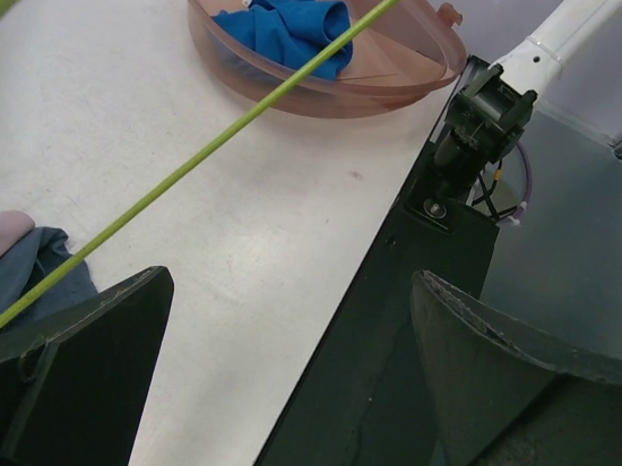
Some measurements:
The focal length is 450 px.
Report the depth value at point [180, 112].
[A] 38 inches [B] 22 inches
B
Distance of point [216, 431] from the lens?
[A] 59 inches [B] 14 inches [C] 29 inches
B
Can you tell if point [9, 259] is more than 20 inches away from the camera?
[A] No [B] Yes
A
Between point [350, 277] and point [576, 163], which is at greater depth?
[A] point [350, 277] [B] point [576, 163]
B
Find the distance between point [273, 408] and the camera.
[A] 7 inches [B] 15 inches [C] 32 inches [D] 69 inches
B
How far does the camera sit from point [614, 155]?
[A] 29 inches [B] 122 inches [C] 60 inches
A
